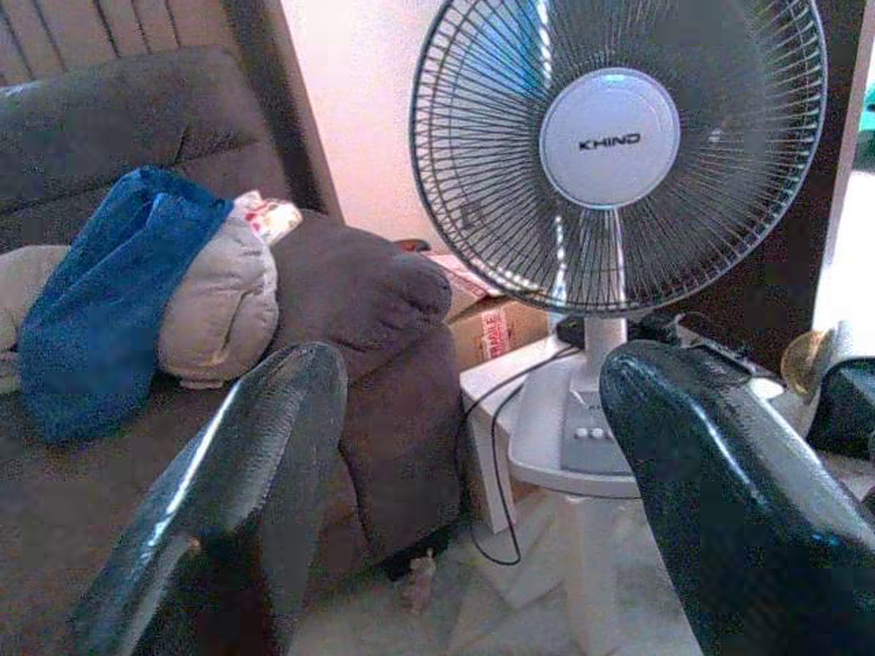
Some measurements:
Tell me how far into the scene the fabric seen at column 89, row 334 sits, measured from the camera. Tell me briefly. The camera is 69.3 centimeters from the fabric seen at column 89, row 334.
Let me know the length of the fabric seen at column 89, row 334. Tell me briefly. Around 41.7 centimeters long.
